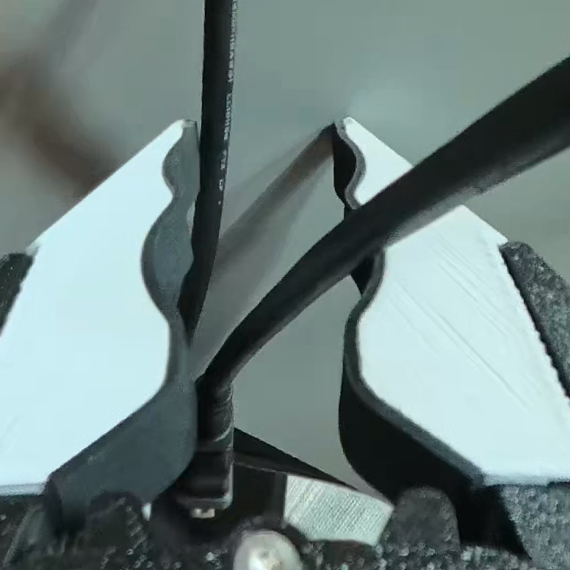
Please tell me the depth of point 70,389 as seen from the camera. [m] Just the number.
0.074
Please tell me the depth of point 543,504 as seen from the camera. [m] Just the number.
0.066
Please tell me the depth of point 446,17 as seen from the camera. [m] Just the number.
0.132
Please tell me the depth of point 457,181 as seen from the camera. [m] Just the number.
0.064
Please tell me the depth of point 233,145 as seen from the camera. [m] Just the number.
0.155
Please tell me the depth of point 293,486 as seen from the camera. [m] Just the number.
0.219
